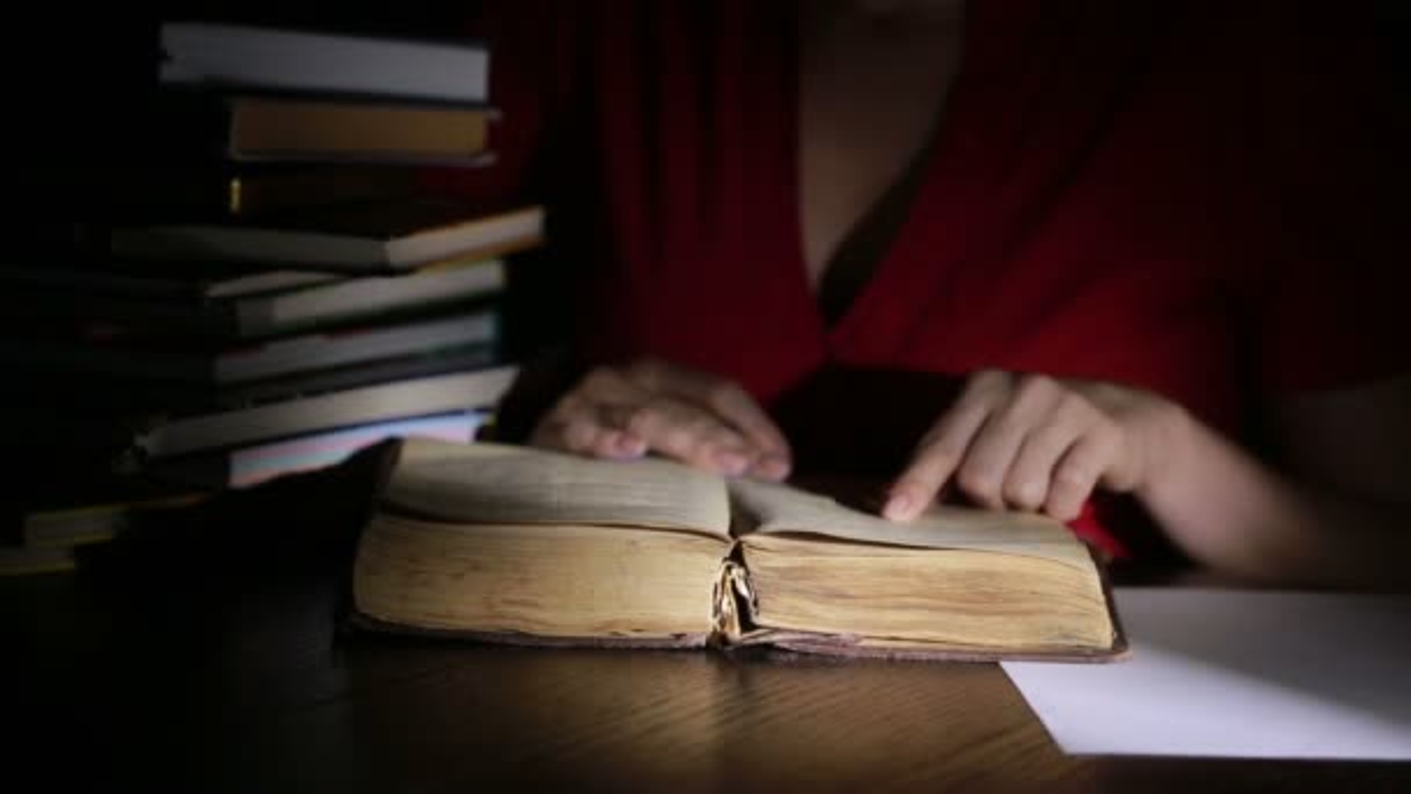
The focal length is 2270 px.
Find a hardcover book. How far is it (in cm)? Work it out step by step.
Location: (713, 565)
Opposite edges: (365, 530), (1110, 600)
Apparent size = √((1110 - 365)² + (600 - 530)²) = 748 px
Actual size ≈ 28.7 cm
Depth = focal length × actual size / apparent size = 2270 × 28.7 / 748 = 87.1 cm
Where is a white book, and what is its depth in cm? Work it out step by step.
Location: (330, 412)
Opposite edges: (135, 444), (511, 379)
Apparent size = √((511 - 135)² + (444 - 379)²) = 382 px
Actual size ≈ 18.2 cm
Depth = focal length × actual size / apparent size = 2270 × 18.2 / 382 = 108.2 cm
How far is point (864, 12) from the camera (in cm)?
134.6
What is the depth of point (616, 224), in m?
1.358
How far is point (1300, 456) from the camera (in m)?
1.208
